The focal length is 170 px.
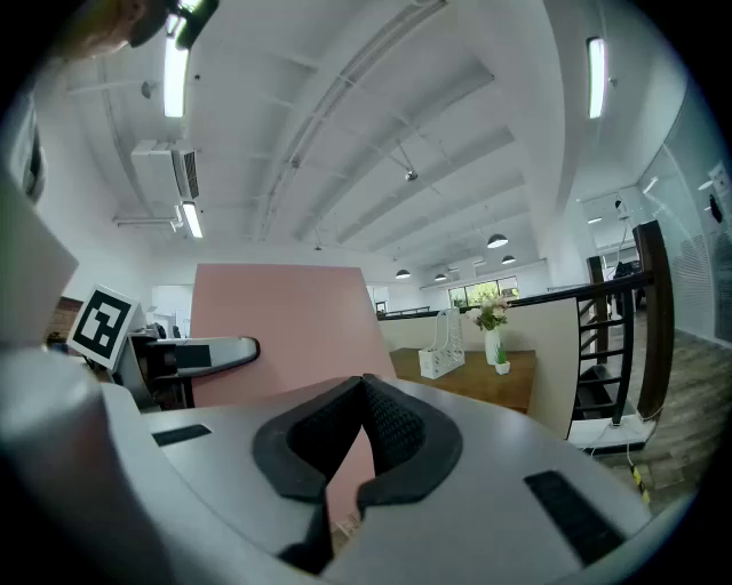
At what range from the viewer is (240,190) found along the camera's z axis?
8.118 ft

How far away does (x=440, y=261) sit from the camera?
6.33 metres

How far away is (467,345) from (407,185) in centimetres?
354.2

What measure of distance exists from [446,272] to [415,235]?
238.2 cm

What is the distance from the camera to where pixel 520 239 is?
4545 mm

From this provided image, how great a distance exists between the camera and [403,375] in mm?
841

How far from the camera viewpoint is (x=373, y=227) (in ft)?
15.60

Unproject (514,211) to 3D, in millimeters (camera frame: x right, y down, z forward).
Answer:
(4158, -2147, 3662)

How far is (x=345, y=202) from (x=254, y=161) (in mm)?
2090

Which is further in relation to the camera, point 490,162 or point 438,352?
point 490,162

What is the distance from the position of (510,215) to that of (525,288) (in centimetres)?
276.4

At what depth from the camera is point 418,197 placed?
11.862ft

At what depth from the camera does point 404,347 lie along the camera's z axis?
145.5cm

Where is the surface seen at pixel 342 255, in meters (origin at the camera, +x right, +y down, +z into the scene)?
(-0.699, -1.085, 5.447)

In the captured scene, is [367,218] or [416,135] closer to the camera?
[416,135]

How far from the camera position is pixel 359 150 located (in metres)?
2.37

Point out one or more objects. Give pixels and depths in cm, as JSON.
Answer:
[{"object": "folder", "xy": [279, 330], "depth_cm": 16.9}]

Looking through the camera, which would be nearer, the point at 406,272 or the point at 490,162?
the point at 490,162
